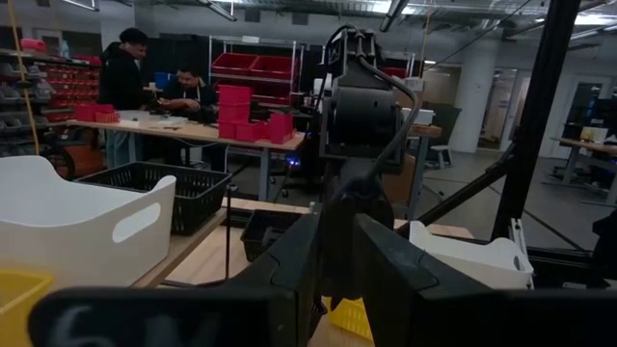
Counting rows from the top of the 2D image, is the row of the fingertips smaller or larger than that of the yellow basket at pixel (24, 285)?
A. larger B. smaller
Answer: B. smaller
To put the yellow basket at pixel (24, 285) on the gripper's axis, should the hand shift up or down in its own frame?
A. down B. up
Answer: A. down
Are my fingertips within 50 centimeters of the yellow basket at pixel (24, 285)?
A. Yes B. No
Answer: A. Yes
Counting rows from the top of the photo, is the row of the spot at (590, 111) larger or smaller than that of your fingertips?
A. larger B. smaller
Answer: B. smaller
